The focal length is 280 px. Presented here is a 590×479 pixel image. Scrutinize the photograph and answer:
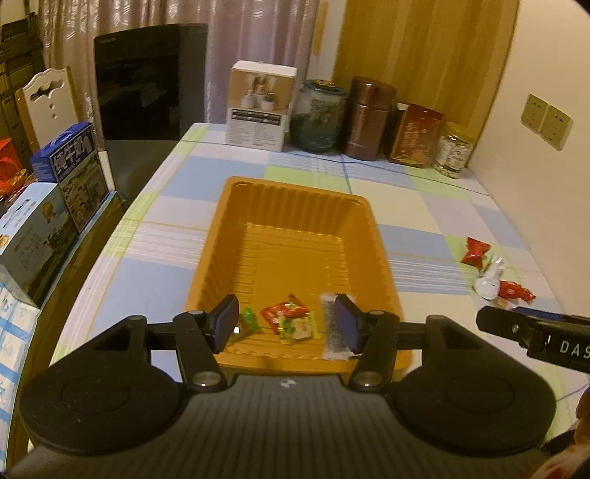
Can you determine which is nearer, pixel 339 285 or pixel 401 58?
pixel 339 285

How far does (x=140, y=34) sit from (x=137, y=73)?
0.129 meters

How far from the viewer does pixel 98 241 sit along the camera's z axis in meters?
0.779

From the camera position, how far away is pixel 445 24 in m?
0.474

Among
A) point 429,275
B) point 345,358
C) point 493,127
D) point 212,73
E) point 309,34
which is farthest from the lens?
point 212,73

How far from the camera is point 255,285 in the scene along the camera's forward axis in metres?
0.344

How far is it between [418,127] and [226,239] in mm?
555

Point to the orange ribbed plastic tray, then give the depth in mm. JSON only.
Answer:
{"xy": [228, 236], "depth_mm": 348}

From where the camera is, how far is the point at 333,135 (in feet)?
2.041

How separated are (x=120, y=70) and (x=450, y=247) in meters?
0.984

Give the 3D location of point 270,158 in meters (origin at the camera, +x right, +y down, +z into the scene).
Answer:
(-0.037, -0.163, 0.592)

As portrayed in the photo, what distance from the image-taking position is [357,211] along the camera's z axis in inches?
16.05

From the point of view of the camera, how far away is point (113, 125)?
745mm

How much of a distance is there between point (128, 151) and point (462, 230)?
1018mm

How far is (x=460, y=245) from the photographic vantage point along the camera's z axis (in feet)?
1.521

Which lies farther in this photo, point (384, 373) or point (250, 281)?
point (250, 281)

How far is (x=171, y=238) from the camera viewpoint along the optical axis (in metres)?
0.378

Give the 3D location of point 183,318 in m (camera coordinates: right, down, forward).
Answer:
(-0.039, 0.032, 0.095)
